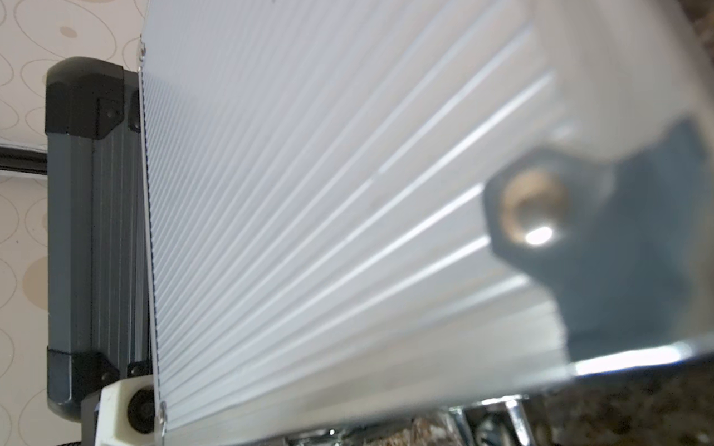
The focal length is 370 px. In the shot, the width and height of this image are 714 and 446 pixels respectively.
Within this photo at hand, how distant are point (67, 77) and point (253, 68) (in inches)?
8.58

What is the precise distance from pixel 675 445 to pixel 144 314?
0.293m

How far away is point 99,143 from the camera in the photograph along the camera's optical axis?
257 mm

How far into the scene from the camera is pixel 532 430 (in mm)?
88

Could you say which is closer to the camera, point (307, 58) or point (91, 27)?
point (307, 58)

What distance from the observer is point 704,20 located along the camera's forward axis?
71 mm

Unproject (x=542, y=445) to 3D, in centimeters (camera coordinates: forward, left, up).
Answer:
(8.7, -4.8, -5.3)

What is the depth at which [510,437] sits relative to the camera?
86mm

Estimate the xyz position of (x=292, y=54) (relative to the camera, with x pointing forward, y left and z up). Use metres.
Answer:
(0.078, 0.012, 0.030)

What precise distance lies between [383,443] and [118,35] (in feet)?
2.171

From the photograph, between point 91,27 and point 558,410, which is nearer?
point 558,410

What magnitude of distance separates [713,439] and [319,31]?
4.11 inches

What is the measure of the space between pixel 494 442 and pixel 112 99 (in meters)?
0.279

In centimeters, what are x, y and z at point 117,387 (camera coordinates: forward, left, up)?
(19.6, 11.8, -7.8)

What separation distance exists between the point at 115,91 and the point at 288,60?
0.229 metres

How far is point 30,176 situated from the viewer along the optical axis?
0.804 m

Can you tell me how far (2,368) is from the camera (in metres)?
0.679

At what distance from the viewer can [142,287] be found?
0.271 m

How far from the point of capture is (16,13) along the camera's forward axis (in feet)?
1.819

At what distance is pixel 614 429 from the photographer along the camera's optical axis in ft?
0.252
